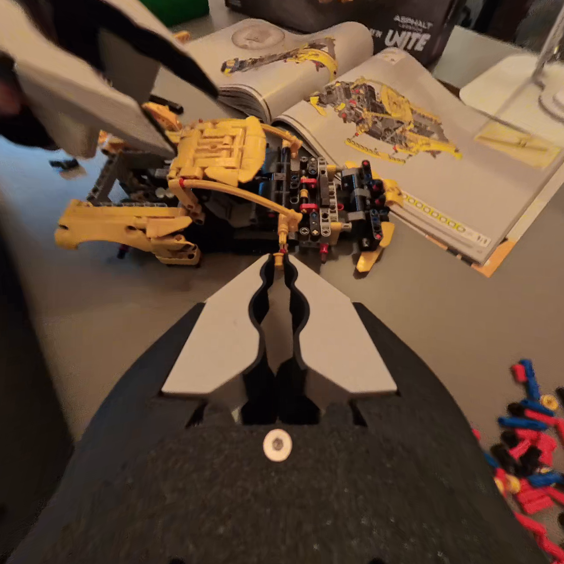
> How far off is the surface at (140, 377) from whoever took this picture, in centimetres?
6.7 cm or so.
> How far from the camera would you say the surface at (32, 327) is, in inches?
It's 6.9 in away.
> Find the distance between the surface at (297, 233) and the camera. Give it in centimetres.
The depth is 17.7 cm.
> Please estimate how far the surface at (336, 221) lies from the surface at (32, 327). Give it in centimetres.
Roughly 24.0 cm in a straight line.
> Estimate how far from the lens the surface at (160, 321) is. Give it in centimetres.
It's 17.9 cm away.
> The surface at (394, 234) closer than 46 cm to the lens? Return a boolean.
true
